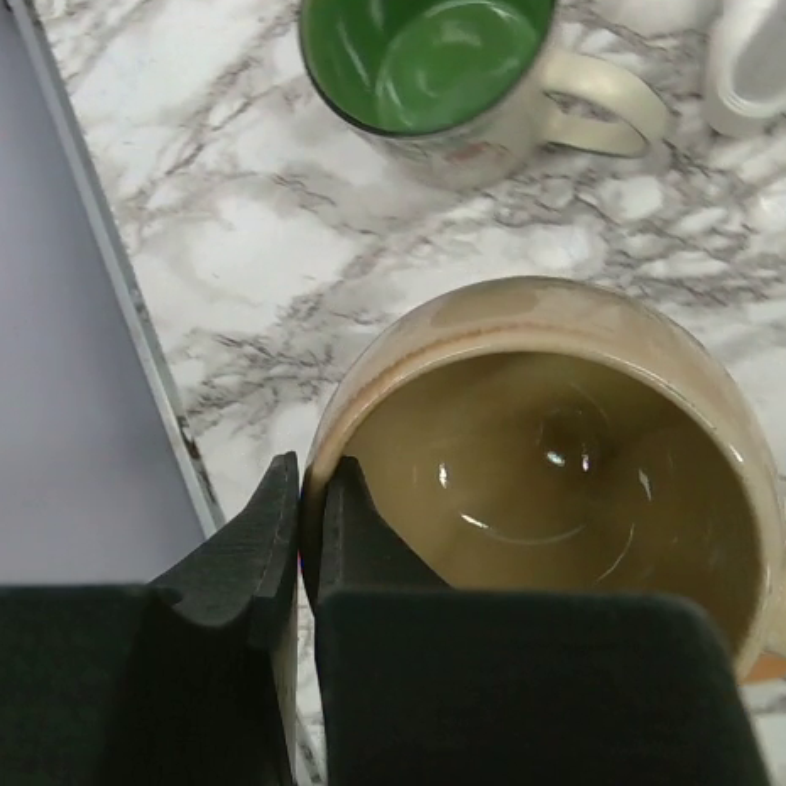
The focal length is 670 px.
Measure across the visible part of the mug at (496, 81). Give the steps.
Physical size: about 12.9 cm
Edge pixels: (313, 81), (643, 81)
Size in the image = 643 - 313 = 330 px
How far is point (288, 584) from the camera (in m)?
0.087
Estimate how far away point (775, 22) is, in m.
0.220
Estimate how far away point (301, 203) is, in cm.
39.0
